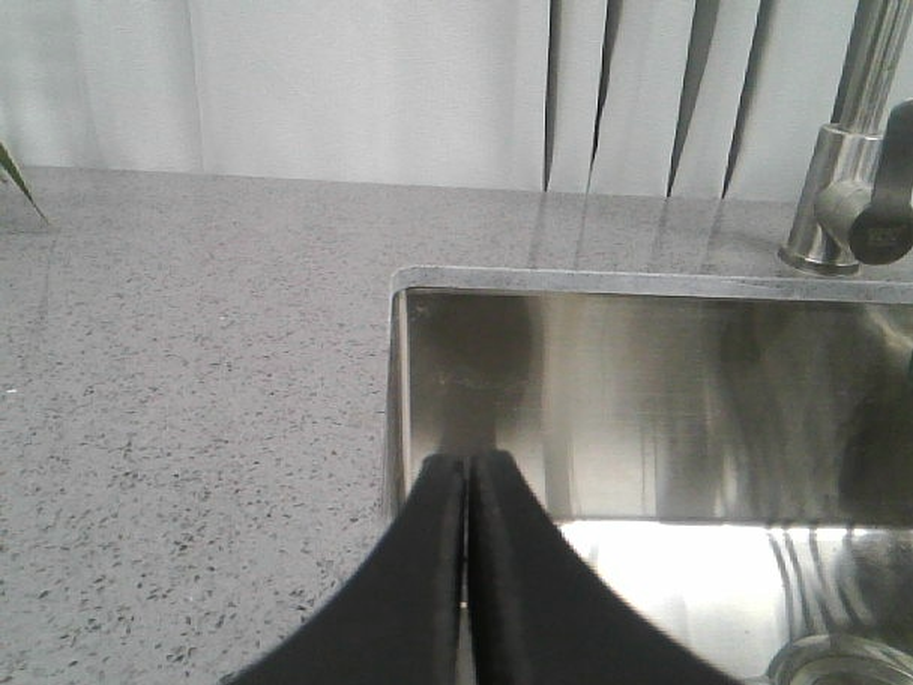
Question: Would moving the gripper 20 cm in its pointing direction leave it still before the faucet located at (856, 218)?
Answer: yes

Question: Compute the lateral displacement of the faucet located at (856, 218) from the center of the fingertips. Answer in centimetres. Round it.
Answer: right: 24 cm

